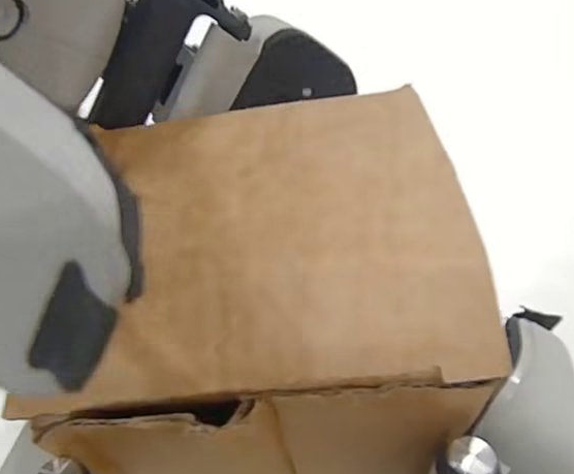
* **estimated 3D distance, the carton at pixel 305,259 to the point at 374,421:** 31 mm
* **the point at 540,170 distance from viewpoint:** 230 mm
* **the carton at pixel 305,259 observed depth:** 90 mm
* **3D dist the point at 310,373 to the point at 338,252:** 24 mm
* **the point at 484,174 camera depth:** 232 mm
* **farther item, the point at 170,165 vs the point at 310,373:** the point at 170,165
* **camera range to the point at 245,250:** 93 mm
